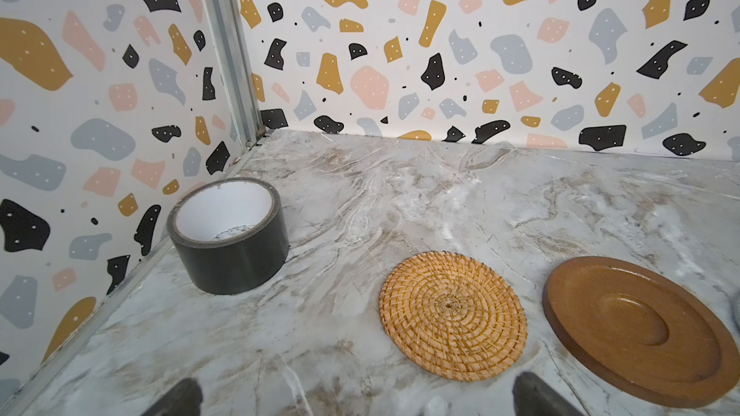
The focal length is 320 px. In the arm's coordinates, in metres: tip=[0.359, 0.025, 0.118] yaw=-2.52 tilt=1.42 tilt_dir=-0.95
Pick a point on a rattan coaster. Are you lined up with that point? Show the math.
Rattan coaster: pixel (452, 314)
Going straight down, the gripper lands: below the image
Error right in the image: about 0.072 m
Error up in the image: about 0.105 m
Image right, in the arm's axes = (cos(yaw), sin(yaw)) = (cos(-2.52), sin(-2.52)) = (-0.813, -0.582)
Image up, in the arm's axes = (-sin(yaw), cos(yaw)) = (0.582, -0.813)
Move = error right * image right + error up * image up = 0.072 * (-0.813, -0.582) + 0.105 * (0.582, -0.813) = (0.003, -0.127) m
Target = tip + move = (0.359, 0.025) + (0.003, -0.127) = (0.362, -0.102) m
Length of the move = sqrt(0.003^2 + (-0.127)^2) = 0.127 m
Lined up (within 0.02 m)? 0.127 >= 0.02, so no
